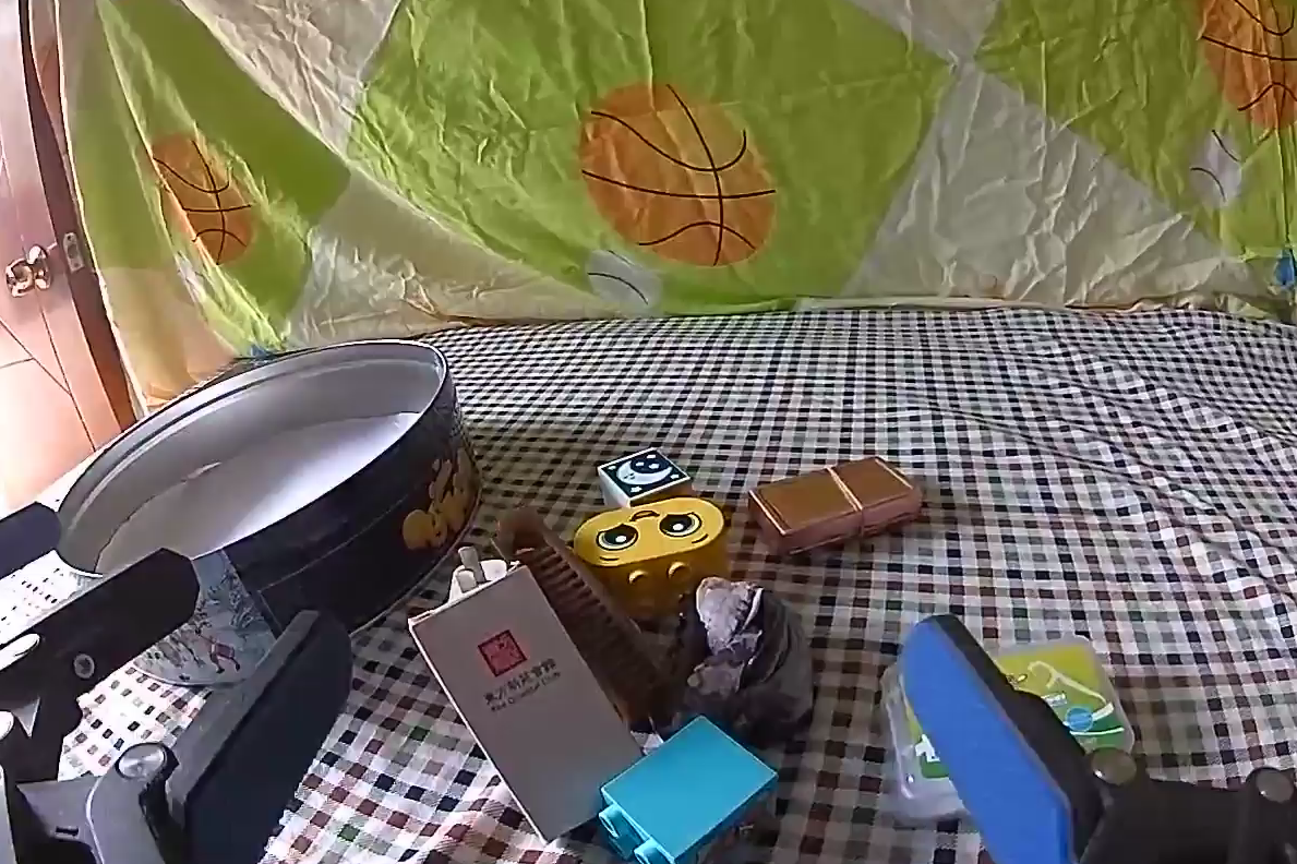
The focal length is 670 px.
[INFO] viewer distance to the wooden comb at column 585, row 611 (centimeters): 24
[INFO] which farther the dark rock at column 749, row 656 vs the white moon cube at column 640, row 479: white moon cube
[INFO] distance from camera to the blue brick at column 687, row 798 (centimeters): 16
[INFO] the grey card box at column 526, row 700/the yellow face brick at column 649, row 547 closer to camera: grey card box
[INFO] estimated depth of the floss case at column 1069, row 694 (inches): 6
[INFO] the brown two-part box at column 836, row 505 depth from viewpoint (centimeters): 29
